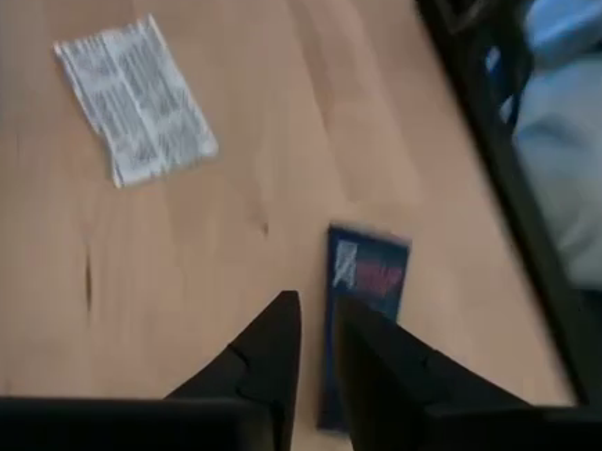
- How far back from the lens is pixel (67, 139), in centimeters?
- Around 21.7 centimeters
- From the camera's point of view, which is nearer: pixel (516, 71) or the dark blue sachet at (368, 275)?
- The dark blue sachet at (368, 275)
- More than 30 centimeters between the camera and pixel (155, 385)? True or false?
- False
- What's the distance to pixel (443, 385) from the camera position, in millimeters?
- Around 64 millimeters
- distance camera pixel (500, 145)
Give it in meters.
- Around 0.288 meters
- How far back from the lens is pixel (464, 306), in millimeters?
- Around 249 millimeters
